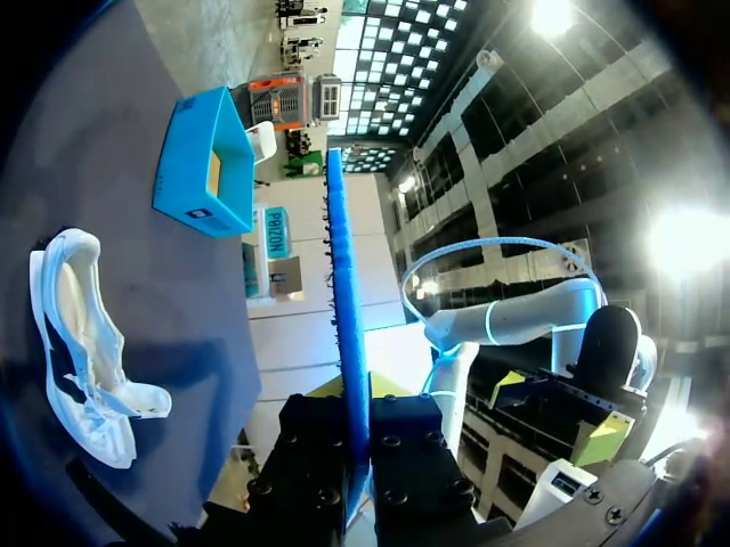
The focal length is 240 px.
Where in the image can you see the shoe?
[74,341]

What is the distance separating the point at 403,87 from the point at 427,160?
7.593ft

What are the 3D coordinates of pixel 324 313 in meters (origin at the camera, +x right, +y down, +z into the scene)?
(-0.373, 0.340, 2.318)

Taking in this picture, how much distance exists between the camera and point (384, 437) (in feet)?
0.220

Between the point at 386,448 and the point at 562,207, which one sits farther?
the point at 562,207

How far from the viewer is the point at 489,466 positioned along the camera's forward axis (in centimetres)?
421.9

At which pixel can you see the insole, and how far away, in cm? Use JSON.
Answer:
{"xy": [346, 298], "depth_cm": 7.2}

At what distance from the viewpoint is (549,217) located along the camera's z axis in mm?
3230

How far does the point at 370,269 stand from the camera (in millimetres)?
2514

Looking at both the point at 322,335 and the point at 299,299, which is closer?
the point at 299,299

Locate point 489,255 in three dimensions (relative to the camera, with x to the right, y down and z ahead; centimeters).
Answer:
(276.4, -50.7, 472.4)

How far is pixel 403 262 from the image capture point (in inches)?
296.24

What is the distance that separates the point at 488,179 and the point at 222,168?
515.5cm

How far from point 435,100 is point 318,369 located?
718.8 centimetres

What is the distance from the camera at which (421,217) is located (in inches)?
270.57

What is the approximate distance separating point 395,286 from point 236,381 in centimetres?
197.9

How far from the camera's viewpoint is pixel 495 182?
13.773 feet

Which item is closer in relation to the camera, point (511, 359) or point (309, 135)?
point (511, 359)

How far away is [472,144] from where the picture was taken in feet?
15.007
